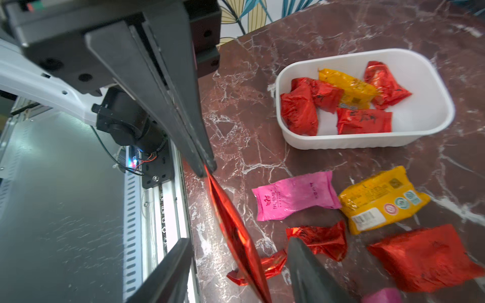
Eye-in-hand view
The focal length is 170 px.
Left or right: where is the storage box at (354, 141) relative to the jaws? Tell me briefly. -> Should be right.
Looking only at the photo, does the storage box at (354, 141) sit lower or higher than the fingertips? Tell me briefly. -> The storage box at (354, 141) is higher in the photo.
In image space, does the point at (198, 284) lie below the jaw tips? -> Yes.
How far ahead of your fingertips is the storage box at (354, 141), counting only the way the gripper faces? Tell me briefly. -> Something like 18.7 cm.
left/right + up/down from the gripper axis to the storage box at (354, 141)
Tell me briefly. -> Move the gripper 18.4 cm right and 2.4 cm down.
